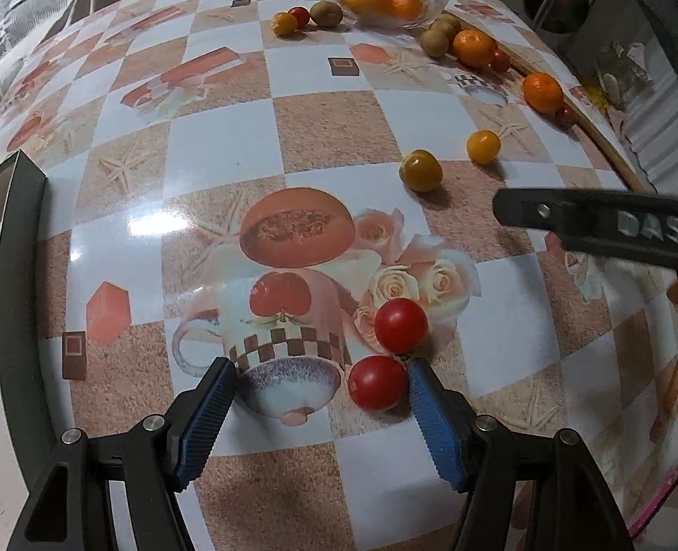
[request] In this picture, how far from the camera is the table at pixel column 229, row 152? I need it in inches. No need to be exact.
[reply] about 6 inches
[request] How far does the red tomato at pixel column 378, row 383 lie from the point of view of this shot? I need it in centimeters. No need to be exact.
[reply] about 11 centimeters
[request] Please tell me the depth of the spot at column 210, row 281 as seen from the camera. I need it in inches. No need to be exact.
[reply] about 5 inches
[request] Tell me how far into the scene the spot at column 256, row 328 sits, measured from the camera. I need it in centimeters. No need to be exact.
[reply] about 12 centimeters
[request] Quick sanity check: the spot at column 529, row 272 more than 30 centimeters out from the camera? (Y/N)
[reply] N
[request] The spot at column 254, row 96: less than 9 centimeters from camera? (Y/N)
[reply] N
